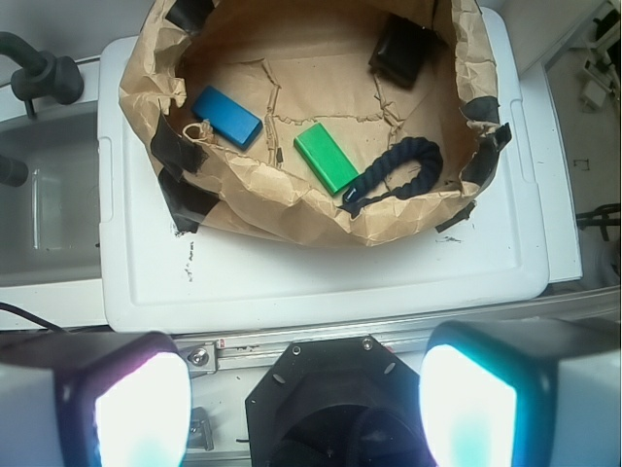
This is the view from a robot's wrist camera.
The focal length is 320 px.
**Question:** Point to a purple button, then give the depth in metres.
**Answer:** I can't spot any purple button.

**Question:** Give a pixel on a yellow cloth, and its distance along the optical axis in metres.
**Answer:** I don't see any yellow cloth in this image.

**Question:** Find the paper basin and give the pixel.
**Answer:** (293, 208)

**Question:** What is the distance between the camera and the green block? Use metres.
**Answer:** Somewhere near 0.293 m.

